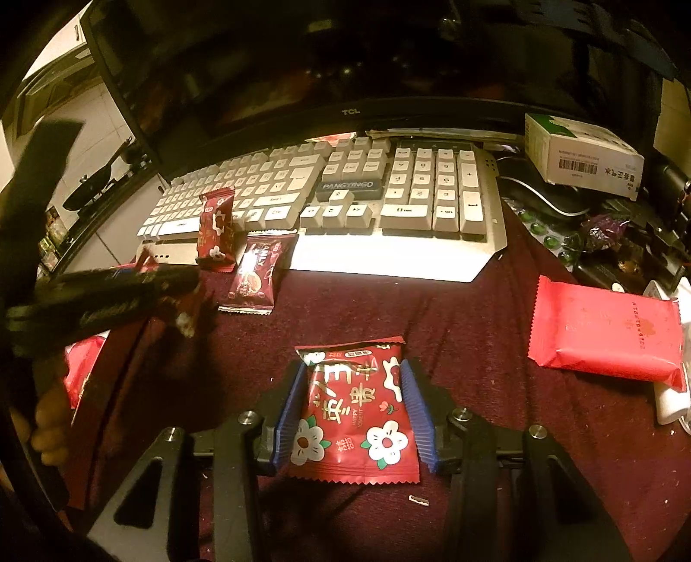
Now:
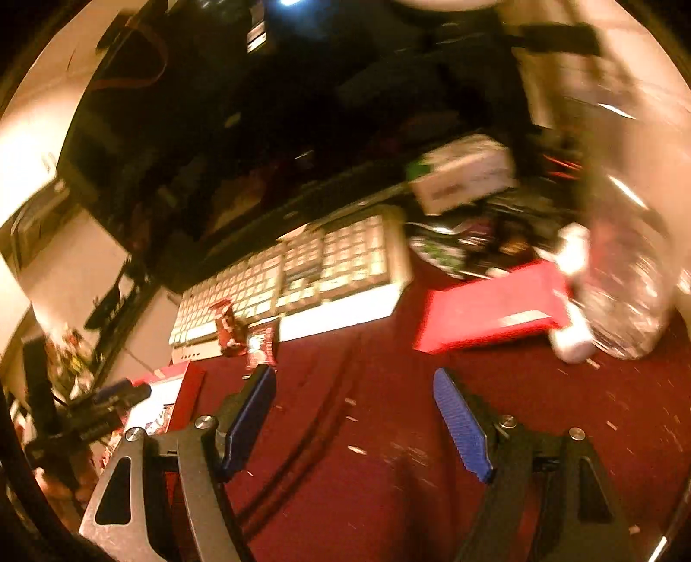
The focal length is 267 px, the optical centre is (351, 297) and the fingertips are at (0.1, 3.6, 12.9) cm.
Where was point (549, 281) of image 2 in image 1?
[675, 329]
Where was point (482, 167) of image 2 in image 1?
[618, 161]
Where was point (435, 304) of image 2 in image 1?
[550, 297]
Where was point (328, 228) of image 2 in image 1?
[396, 142]
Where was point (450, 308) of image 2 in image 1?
[572, 311]
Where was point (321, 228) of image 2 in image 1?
[386, 140]
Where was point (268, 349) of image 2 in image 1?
[267, 275]
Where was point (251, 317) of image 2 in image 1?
[254, 222]
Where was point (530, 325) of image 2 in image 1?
[659, 373]
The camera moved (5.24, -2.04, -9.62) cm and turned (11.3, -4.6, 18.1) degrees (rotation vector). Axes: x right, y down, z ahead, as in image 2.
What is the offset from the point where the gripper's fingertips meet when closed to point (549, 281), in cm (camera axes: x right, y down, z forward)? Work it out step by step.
In image 1: (675, 329)
Lens distortion: too large to triangulate
Depth ≈ 14.0 cm
Right of the camera ≈ 13.0 cm
Down from the camera ≈ -1.0 cm
From the fingertips = (right, down, depth) - fingertips = (13.0, -1.0, 14.0) - (0.1, 3.6, 12.9) = (12.9, -4.6, 1.1) cm
Would the fingertips close on that exact spot? no
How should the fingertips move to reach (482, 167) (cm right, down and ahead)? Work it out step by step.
In image 1: (618, 161)
Lens distortion: too large to triangulate
Depth ≈ 20.9 cm
Right of the camera ≈ 12.4 cm
Down from the camera ≈ -12.4 cm
From the fingertips = (right, down, depth) - fingertips = (12.4, -12.4, 20.9) - (0.1, 3.6, 12.9) = (12.3, -16.0, 8.0) cm
Would the fingertips close on that exact spot? no
